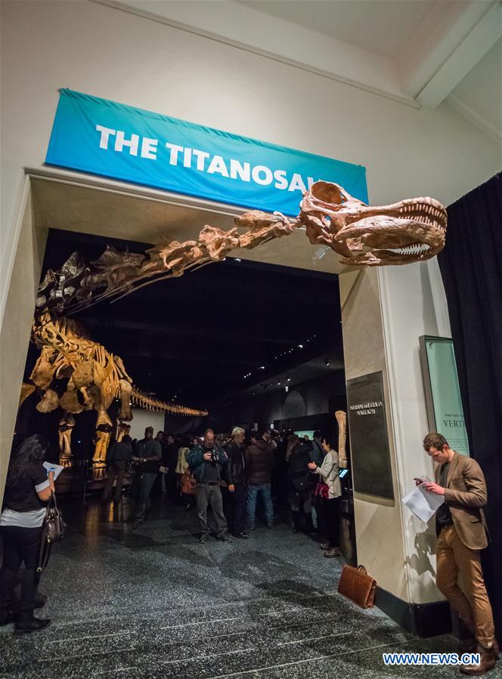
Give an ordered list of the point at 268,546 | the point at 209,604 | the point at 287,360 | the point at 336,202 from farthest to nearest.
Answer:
the point at 287,360 > the point at 268,546 > the point at 209,604 > the point at 336,202

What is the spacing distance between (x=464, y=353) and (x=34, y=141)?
172 inches

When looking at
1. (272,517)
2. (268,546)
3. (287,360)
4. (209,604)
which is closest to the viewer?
(209,604)

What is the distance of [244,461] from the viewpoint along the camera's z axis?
6.81 metres

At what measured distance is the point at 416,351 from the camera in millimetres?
3867

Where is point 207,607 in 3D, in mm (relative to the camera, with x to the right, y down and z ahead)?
(-407, 2511, 3471)

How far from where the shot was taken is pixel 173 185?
11.6 feet

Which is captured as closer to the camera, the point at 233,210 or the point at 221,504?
the point at 233,210

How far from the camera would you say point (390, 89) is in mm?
4742

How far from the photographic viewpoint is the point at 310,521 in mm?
6828

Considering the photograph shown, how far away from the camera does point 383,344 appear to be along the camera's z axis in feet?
12.6

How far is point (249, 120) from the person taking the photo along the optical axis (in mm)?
4012

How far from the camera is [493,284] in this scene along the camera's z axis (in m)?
3.33

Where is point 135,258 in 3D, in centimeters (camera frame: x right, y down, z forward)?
(-126, -88, 405)

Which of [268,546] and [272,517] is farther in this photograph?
[272,517]

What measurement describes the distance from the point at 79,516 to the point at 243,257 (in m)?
6.43

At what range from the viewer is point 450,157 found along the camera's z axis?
4734mm

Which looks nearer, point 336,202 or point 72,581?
point 336,202

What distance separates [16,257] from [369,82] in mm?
4558

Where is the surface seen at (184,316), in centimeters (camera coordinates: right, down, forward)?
(-149, -52, 824)

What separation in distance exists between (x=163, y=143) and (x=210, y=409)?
2283 centimetres

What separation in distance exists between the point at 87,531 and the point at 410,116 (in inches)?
310

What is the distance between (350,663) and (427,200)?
10.8 feet
